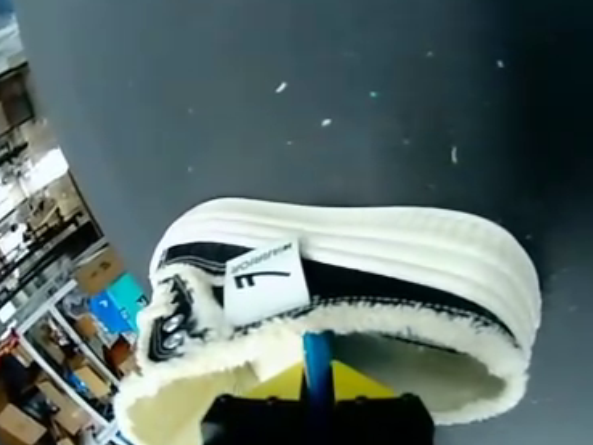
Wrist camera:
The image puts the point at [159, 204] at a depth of 10.8 inches.
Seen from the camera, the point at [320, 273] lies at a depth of 4.8 inches.
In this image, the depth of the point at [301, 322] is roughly 4.0 inches.
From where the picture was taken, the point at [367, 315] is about 3.9 inches away.
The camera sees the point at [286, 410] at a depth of 2.8 inches.
